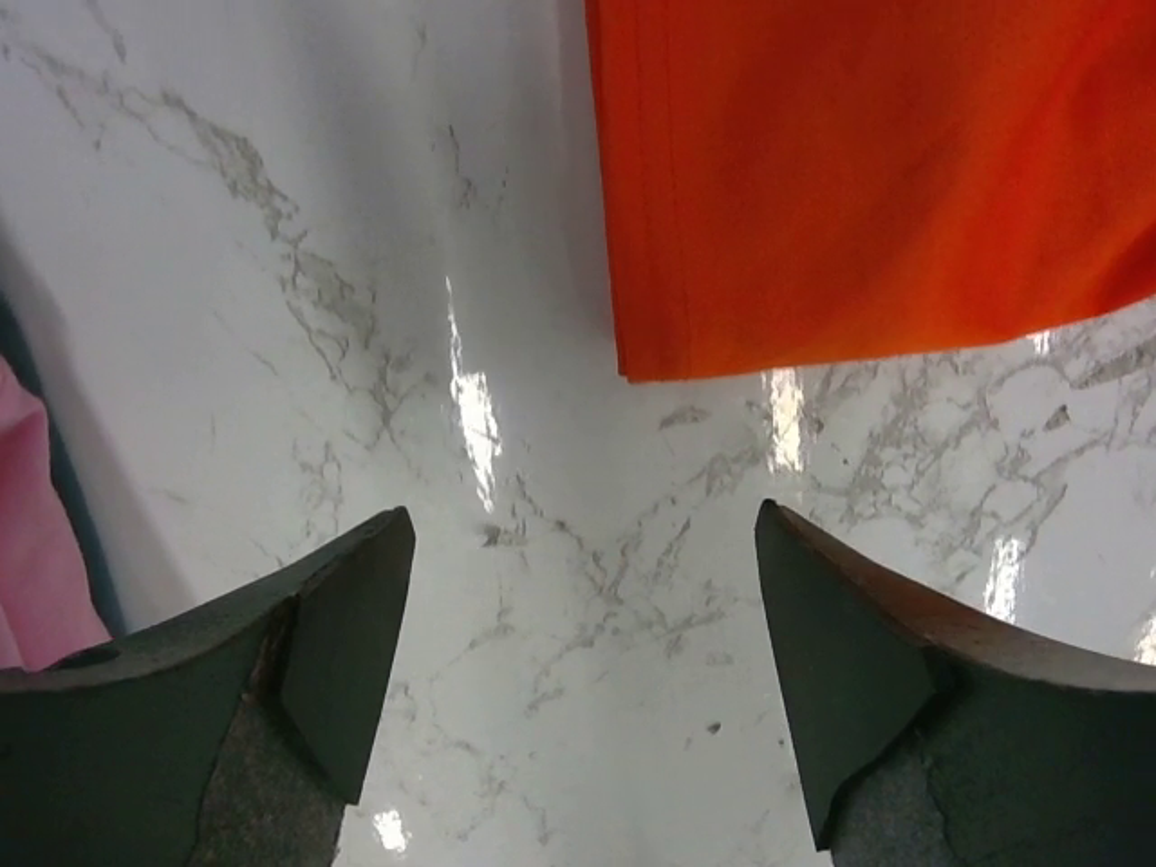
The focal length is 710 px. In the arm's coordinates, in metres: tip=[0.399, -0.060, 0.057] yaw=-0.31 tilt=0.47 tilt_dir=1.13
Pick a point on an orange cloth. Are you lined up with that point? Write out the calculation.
Orange cloth: at (844, 179)
Spot straight below the gripper: (570, 430)
Gap right in the picture ≈ 0.055 m
Gap up in the picture ≈ 0.067 m
Picture right, in the arm's axes = (cos(yaw), sin(yaw)) = (cos(-0.31), sin(-0.31)) = (0.952, -0.305)
Picture up, in the arm's axes = (-sin(yaw), cos(yaw)) = (0.305, 0.952)
Move = gap right × picture right + gap up × picture up = 0.055 × (0.952, -0.305) + 0.067 × (0.305, 0.952) = (0.073, 0.047) m
Goal = tip + move = (0.399, -0.060) + (0.073, 0.047) = (0.472, -0.013) m
Distance to move = √(0.073² + 0.047²) = 0.087 m
Lined up (within 0.02 m)? 0.087 ≥ 0.02, so no
